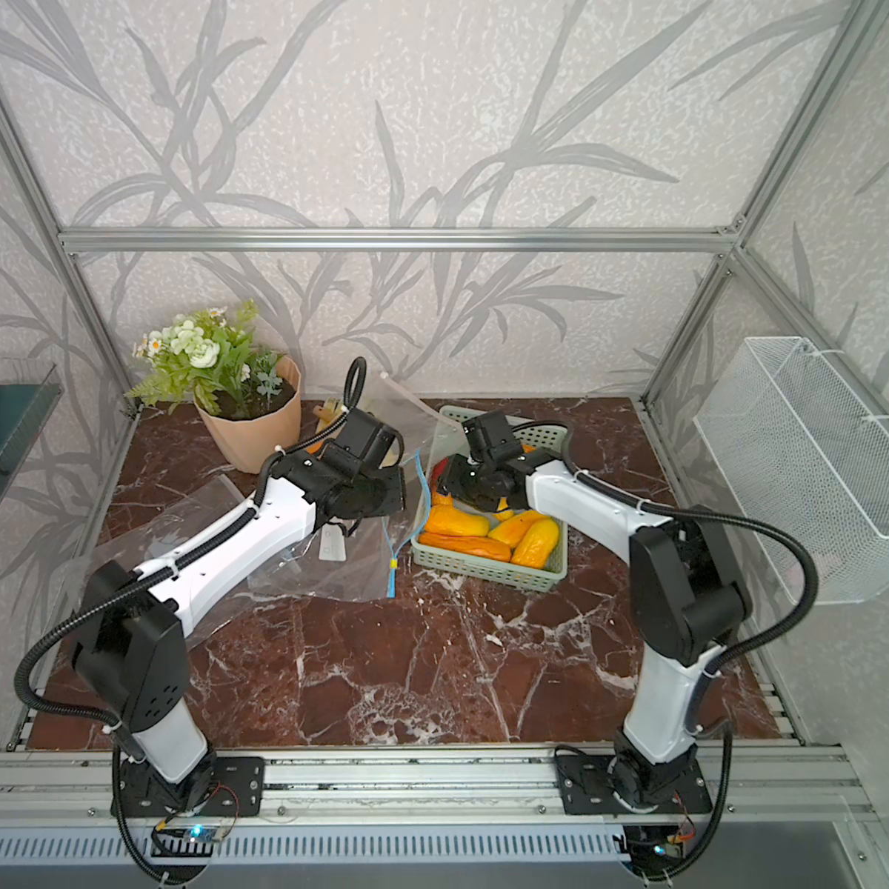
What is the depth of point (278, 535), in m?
0.543
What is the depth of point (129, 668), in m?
0.443
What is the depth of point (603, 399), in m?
1.239
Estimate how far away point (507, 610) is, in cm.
91.7
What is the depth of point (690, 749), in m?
0.649
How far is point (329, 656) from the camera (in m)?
0.867
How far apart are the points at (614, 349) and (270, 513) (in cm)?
94.8
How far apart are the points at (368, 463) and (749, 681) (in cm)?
70.9
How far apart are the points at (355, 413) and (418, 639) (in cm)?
44.0
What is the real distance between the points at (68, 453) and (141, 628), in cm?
73.6
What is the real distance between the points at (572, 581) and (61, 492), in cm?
93.8
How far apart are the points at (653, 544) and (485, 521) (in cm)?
48.8
